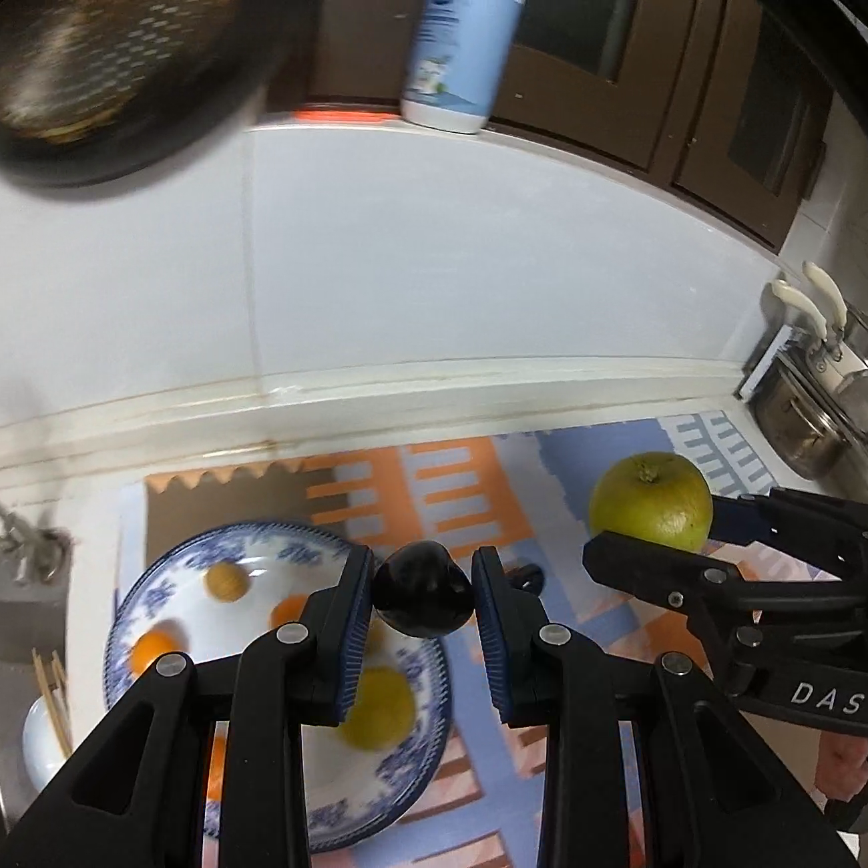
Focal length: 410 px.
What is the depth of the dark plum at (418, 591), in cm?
11.3
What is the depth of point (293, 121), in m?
0.17
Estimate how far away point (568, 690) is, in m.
0.06
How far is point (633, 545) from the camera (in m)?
0.12
